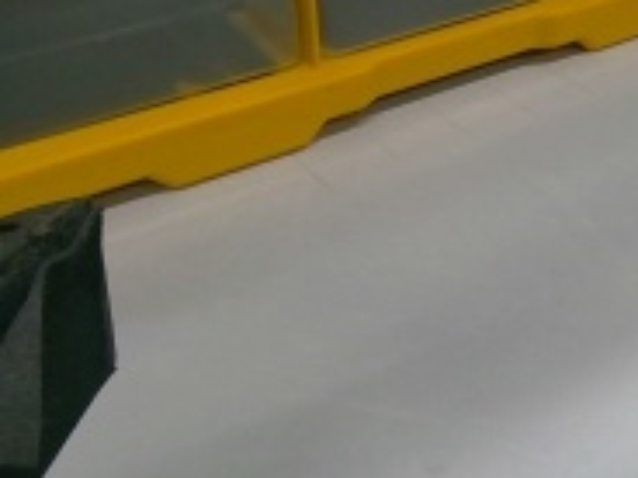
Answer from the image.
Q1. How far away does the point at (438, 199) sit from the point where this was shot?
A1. 24.4 centimeters

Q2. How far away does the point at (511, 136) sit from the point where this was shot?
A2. 27.0 centimeters

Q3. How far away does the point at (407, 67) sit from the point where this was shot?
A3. 28.0 centimeters

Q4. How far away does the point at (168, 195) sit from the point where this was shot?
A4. 25.5 centimeters

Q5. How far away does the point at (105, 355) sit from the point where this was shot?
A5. 9.7 centimeters

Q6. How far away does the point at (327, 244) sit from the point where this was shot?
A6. 23.0 centimeters

